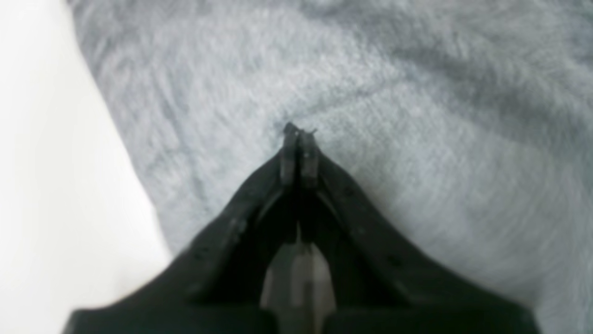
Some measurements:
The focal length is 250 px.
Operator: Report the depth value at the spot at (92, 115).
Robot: 5.9 in
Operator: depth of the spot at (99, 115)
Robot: 5.9 in
